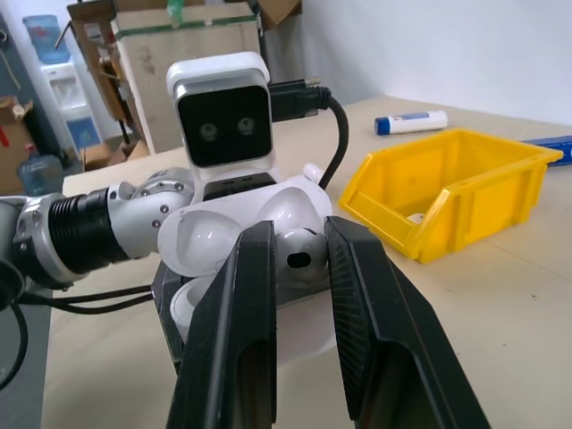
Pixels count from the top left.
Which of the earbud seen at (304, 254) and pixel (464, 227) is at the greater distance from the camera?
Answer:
pixel (464, 227)
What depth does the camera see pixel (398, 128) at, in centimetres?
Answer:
66.5
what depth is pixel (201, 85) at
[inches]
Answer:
5.7
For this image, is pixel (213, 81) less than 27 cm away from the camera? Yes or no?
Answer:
yes
